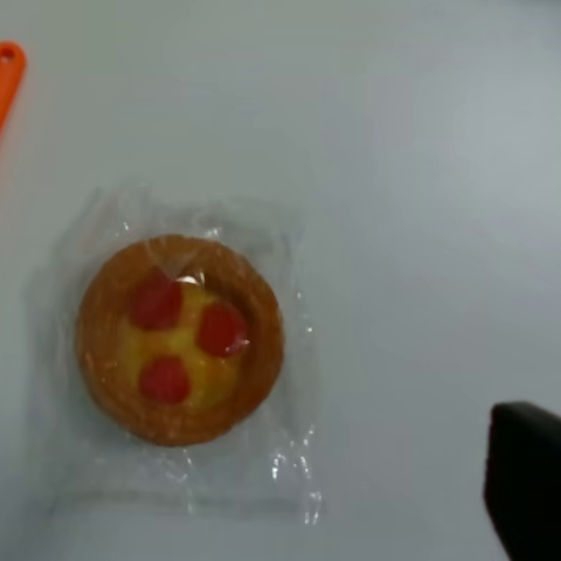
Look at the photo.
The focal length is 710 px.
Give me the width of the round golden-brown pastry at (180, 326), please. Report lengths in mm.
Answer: About 74 millimetres
